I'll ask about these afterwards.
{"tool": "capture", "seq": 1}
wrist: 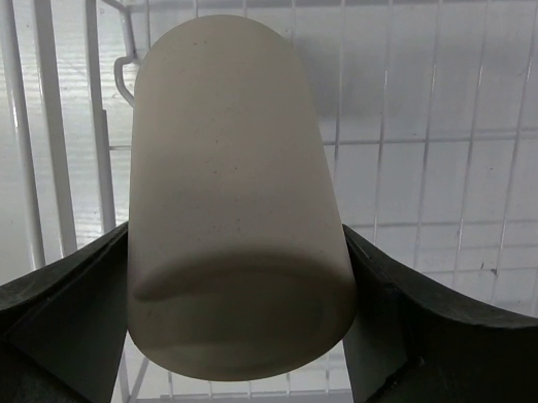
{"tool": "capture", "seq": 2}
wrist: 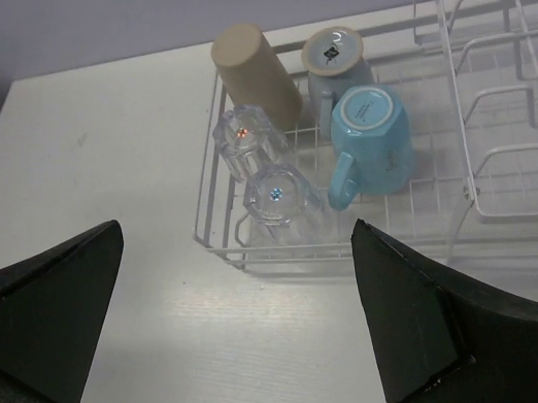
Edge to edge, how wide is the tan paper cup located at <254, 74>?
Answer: 72 millimeters.
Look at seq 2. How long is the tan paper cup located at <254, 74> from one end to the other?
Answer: 143 millimeters.
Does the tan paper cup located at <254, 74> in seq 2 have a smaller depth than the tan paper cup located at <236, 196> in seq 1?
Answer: No.
